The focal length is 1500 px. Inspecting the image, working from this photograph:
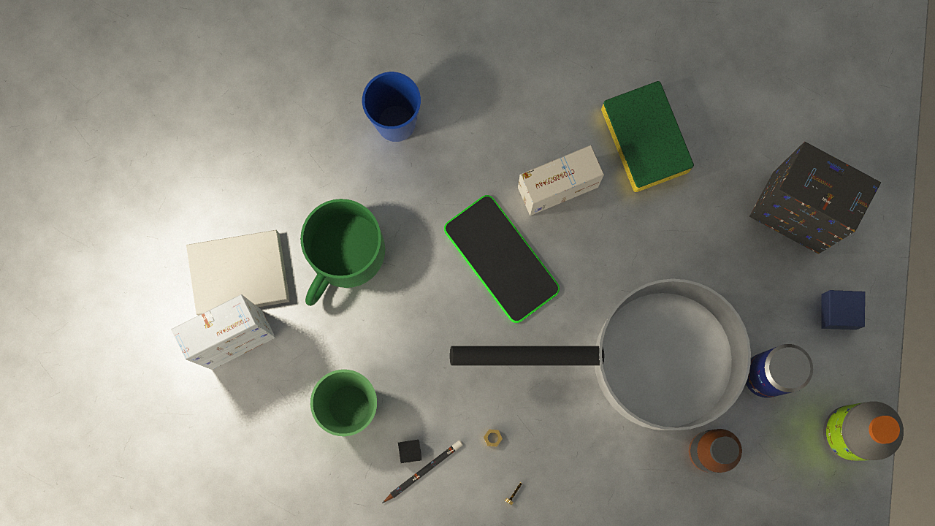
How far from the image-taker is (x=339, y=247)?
5.870 feet

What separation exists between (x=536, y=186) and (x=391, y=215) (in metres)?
0.190

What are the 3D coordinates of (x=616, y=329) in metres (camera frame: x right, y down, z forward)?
(0.176, 0.079, 1.776)

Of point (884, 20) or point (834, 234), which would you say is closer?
point (834, 234)

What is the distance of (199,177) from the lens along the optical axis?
1.805m

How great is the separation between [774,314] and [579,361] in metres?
0.266

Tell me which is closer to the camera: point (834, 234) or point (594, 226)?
point (834, 234)

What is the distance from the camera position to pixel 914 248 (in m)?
2.733

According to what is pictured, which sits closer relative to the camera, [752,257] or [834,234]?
[834,234]

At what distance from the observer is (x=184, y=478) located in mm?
1756

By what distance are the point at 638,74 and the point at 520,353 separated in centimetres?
39.4

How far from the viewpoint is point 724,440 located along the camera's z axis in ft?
5.417

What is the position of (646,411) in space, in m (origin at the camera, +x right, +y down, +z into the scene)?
(0.210, 0.174, 1.763)

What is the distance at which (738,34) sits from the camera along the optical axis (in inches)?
72.01

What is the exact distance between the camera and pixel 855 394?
1769 millimetres

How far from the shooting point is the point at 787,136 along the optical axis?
1.812m

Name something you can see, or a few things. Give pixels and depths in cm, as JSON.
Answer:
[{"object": "bottle", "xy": [863, 431], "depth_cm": 163.8}, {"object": "cube", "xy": [410, 451], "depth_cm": 173.6}]

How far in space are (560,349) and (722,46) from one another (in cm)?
44.2
